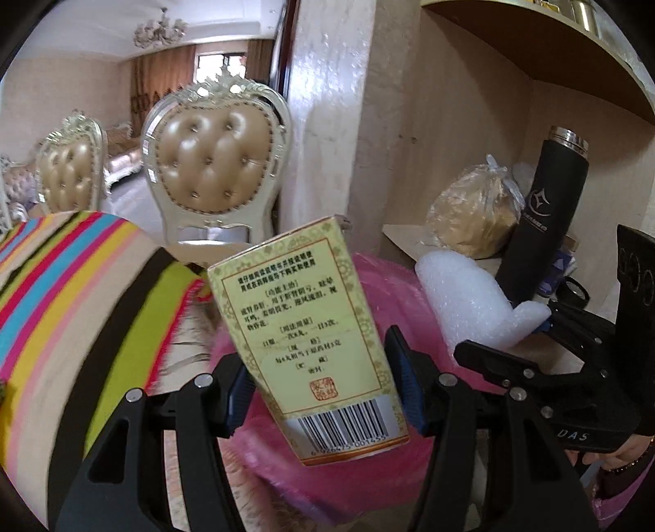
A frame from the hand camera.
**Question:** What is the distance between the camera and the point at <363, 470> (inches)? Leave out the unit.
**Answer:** 4.3

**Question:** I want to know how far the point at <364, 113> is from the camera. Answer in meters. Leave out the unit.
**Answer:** 0.296

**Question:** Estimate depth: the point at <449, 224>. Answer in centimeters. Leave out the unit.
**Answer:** 31.8

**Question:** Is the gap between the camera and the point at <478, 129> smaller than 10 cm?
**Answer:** No.

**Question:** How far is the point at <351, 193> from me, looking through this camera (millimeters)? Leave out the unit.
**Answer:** 366

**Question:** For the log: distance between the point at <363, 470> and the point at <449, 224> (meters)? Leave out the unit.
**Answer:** 0.311

